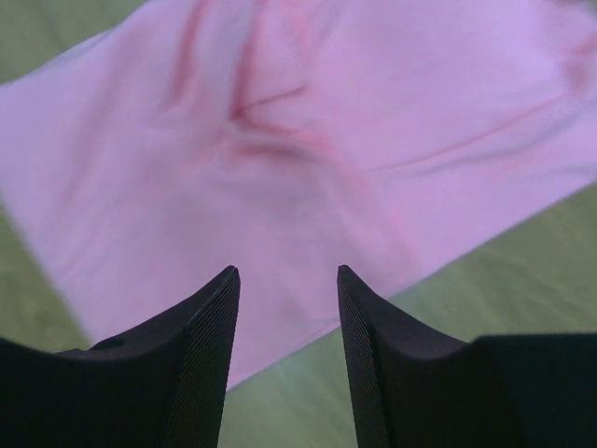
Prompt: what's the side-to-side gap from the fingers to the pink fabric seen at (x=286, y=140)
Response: 0.3 centimeters left.

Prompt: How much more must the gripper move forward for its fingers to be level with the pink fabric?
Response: 11.2 centimeters.

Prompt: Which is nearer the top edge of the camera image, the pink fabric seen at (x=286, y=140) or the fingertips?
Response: The pink fabric seen at (x=286, y=140).

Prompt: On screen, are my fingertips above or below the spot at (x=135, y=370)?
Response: Above.

